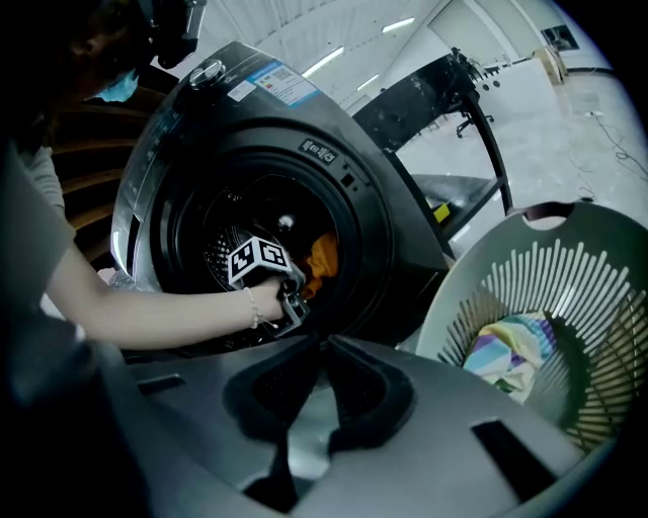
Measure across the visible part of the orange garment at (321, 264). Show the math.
True span ≈ 14.5 cm
Endpoints: (317, 290), (328, 233)
Apparent span = √((328 - 317)² + (290 - 233)²) = 58 px
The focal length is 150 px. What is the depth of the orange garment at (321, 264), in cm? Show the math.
Distance from the camera = focal length · true span / apparent span = 150 · 14.5 / 58 = 37.5 cm
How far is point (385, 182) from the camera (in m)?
0.241
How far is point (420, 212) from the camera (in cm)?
27.7
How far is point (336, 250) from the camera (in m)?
0.359
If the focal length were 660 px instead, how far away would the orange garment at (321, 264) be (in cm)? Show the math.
Distance from the camera = focal length · true span / apparent span = 660 · 14.5 / 58 = 165.0 cm
